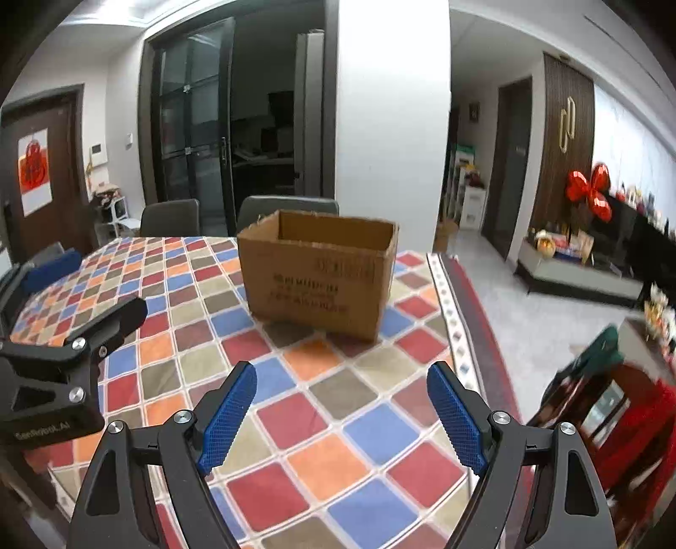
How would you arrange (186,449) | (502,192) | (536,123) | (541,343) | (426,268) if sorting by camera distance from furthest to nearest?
(502,192) > (536,123) > (541,343) > (426,268) > (186,449)

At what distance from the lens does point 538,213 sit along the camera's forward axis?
5.923ft

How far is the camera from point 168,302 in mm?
470

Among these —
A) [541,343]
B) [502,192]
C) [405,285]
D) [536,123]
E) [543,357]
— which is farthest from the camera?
[502,192]

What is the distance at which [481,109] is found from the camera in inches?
106.65

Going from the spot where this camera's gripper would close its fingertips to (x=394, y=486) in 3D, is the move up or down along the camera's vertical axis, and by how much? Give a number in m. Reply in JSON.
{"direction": "down", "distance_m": 0.166}

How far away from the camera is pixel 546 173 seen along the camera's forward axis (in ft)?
5.224

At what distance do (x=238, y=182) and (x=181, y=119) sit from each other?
71.4cm

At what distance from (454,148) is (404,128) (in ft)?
9.755

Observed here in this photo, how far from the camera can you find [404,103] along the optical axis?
1058 millimetres

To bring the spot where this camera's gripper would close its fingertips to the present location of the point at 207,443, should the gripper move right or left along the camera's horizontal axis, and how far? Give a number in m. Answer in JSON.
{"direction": "left", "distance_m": 0.043}

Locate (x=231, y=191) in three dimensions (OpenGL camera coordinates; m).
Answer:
(-0.746, 0.676, -1.554)

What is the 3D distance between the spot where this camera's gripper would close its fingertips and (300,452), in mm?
189

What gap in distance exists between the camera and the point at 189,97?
1205 mm

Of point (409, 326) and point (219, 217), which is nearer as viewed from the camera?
point (409, 326)

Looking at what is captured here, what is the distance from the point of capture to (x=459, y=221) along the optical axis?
331.2 centimetres

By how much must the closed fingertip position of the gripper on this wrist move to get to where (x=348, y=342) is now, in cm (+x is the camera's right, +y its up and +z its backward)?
(1.0, -4.3, -27.1)

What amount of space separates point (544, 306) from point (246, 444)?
2342mm

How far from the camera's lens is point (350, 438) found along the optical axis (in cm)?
26.3

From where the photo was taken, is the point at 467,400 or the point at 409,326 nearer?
the point at 467,400

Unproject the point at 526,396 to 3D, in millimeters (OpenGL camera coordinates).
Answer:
(969, -554, -1032)

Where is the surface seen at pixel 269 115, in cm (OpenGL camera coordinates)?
(-52.6, 127.3, -152.6)

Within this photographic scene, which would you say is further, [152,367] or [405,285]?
[405,285]

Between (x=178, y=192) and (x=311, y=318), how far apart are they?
1894 mm

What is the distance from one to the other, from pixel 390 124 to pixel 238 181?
122.9 centimetres

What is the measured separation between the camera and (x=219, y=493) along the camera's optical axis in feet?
0.617

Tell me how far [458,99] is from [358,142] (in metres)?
3.618
